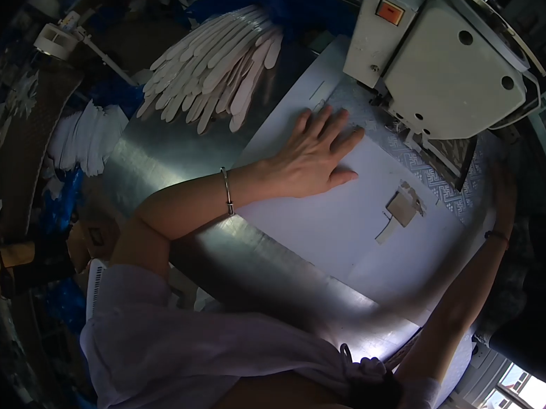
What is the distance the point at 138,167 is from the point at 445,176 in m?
0.557

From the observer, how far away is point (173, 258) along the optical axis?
0.333 meters

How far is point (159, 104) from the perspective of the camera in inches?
13.58

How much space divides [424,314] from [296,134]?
0.404 metres

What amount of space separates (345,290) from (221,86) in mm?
398

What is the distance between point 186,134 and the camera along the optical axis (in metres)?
0.346

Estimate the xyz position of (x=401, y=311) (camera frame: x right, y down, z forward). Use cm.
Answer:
(22.6, 19.4, 29.9)

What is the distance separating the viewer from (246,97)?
0.328 m

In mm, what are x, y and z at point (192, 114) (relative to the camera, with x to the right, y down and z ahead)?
(-144, -158, 338)

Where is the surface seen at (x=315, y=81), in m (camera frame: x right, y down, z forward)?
(0.071, -0.215, 0.324)

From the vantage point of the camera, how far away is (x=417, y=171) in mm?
302

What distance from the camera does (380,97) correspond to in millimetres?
239

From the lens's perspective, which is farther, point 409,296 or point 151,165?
point 151,165

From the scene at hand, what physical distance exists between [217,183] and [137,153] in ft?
0.680

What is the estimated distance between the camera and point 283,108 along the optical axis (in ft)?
1.068

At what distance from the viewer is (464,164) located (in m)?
0.271

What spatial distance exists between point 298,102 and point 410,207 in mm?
255

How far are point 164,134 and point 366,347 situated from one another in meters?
0.544

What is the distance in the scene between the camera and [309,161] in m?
0.269
